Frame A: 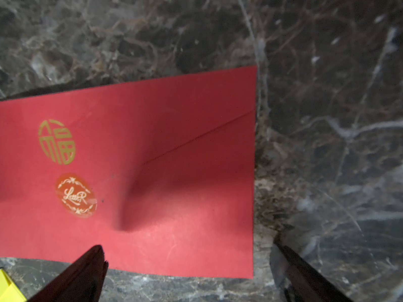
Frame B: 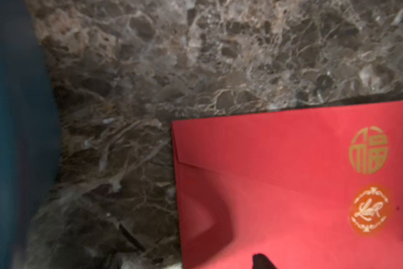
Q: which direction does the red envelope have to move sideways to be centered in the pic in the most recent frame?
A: left
